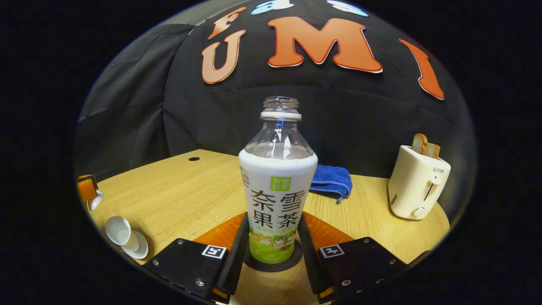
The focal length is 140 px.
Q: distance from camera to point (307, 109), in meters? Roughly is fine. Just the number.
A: 0.36
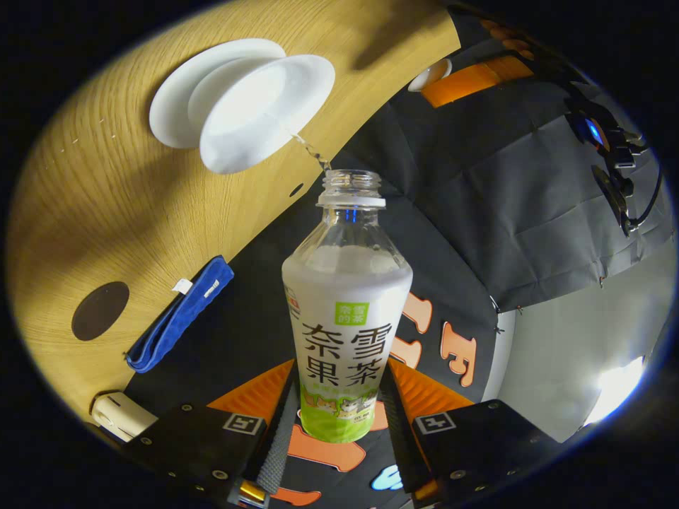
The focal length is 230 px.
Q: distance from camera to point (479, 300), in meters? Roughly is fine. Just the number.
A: 0.99
